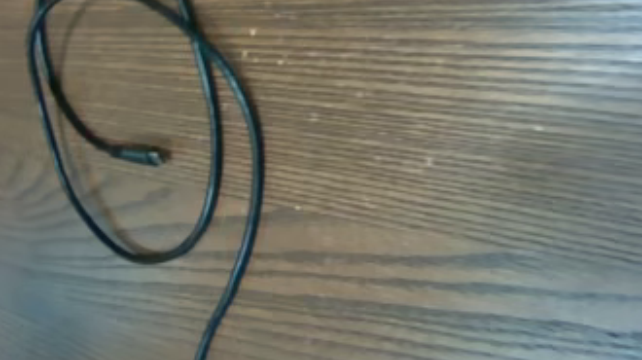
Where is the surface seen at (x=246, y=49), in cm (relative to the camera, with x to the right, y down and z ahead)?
(-3.4, -5.9, 28.3)

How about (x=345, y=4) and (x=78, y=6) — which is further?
(x=78, y=6)

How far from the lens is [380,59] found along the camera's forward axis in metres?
0.25

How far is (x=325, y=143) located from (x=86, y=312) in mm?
224

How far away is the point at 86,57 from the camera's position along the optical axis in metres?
0.35

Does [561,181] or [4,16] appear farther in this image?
[4,16]

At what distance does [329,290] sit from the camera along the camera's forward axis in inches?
11.19

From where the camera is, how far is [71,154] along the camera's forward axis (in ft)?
1.23

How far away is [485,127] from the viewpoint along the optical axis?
229 millimetres

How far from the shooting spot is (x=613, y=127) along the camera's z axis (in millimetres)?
205

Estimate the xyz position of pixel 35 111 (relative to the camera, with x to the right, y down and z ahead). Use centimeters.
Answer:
(-17.8, -4.3, 38.7)

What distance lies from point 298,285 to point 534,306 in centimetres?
10.7

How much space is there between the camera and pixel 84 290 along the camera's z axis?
15.54 inches

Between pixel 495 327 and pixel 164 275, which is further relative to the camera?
pixel 164 275

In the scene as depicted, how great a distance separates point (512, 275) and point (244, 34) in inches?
6.00

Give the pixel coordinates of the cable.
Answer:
[255,187]

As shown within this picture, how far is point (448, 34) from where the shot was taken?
22.9cm

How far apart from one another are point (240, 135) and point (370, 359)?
117 millimetres
